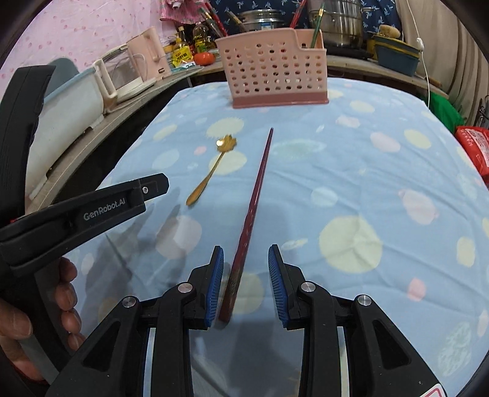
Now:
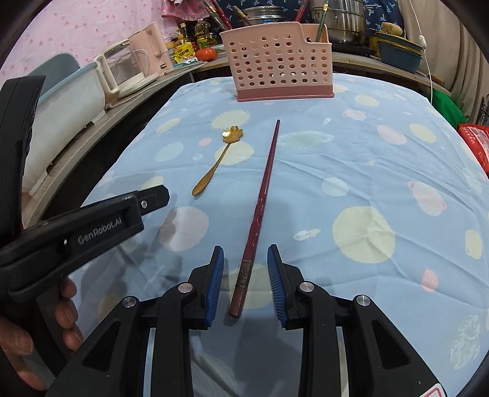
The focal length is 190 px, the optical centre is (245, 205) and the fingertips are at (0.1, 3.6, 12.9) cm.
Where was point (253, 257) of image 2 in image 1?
[242, 266]
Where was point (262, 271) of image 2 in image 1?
[252, 279]
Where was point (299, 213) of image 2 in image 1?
[288, 223]
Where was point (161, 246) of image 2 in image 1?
[156, 253]
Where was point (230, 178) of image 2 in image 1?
[223, 188]
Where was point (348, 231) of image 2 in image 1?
[335, 241]
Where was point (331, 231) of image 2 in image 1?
[318, 242]
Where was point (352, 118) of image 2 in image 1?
[346, 126]
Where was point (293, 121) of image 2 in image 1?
[286, 129]
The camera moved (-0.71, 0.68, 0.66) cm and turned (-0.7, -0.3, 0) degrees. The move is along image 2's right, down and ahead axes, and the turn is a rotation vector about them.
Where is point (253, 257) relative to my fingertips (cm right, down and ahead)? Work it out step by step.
Match in image 1: (242, 266)
Lens distortion: small
With the camera's turn undone = (242, 266) rotated by (0.7, 0.3, 0) degrees = (243, 263)
Disparity in x = 243 - 253 = -10 px
Pixels from centre = 243 - 245 = -2 px
Depth = (focal length · move right - pixels from centre · move ahead) / disparity = (190 · (-0.71) - (-2) · 0.66) / (-10) = (-134.9 - (-1.32)) / (-10) = -133.58 / (-10) = 13.4 cm
Right of the camera = (x - centre x) · depth / focal length = (253 - 245) · 13.4 / 190 = 0.6 cm
Down from the camera = (y - centre y) · depth / focal length = (257 - 205) · 13.4 / 190 = 3.7 cm
Offset = (right, down, depth) - fingertips = (0.6, 3.7, 13.4) - (0.1, 3.6, 12.9) = (0.5, 0.1, 0.5) cm
Between the fingers? yes
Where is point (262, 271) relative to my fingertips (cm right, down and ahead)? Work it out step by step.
Match in image 1: (252, 279)
Lens distortion: small
With the camera's turn undone = (252, 279) rotated by (0.7, 0.3, 0) degrees = (253, 276)
Disparity in x = 253 - 262 = -9 px, too small to triangulate
Depth ≈ 12.4 cm
Right of the camera ≈ 1.1 cm
Down from the camera ≈ 4.6 cm
Offset = (right, down, depth) - fingertips = (1.1, 4.6, 12.4) - (0.1, 3.6, 12.9) = (1.0, 1.0, -0.5) cm
Between the fingers? yes
